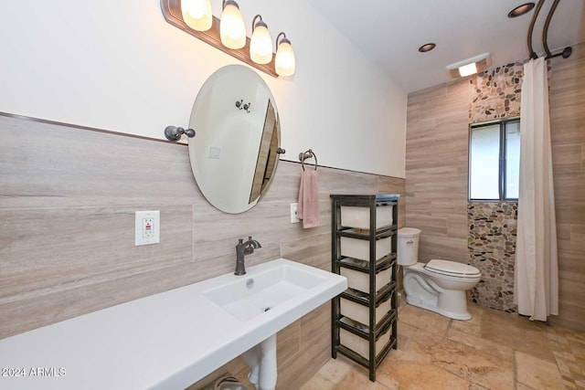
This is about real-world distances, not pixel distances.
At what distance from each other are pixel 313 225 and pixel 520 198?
6.55 feet

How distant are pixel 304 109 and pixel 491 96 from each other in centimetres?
217

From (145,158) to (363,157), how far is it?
5.65 feet

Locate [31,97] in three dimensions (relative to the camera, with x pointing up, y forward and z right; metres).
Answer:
(0.28, 0.66, -0.75)

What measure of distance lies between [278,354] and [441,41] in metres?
2.61

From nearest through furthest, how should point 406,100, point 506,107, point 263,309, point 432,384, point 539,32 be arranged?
point 263,309, point 432,384, point 539,32, point 506,107, point 406,100

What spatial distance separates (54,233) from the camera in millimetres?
687

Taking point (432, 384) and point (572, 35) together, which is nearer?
point (432, 384)

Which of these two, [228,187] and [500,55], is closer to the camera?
[228,187]

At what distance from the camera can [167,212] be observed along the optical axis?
35.9 inches

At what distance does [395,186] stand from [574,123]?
58.7 inches

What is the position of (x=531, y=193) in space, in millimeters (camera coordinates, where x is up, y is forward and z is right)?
(16, 1976, 2056)

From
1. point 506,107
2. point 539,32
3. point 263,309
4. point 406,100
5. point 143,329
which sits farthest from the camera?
point 406,100

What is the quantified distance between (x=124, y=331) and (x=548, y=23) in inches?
117

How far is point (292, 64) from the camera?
1286 mm

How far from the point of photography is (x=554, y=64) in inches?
80.5

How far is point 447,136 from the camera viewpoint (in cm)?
258

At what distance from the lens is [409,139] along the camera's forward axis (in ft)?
9.36

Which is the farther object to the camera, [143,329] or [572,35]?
[572,35]

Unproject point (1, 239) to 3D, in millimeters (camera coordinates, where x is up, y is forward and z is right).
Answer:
(-121, 621, -787)

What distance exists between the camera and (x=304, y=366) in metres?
1.49

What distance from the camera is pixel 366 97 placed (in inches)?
83.6

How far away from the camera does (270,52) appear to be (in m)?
1.18
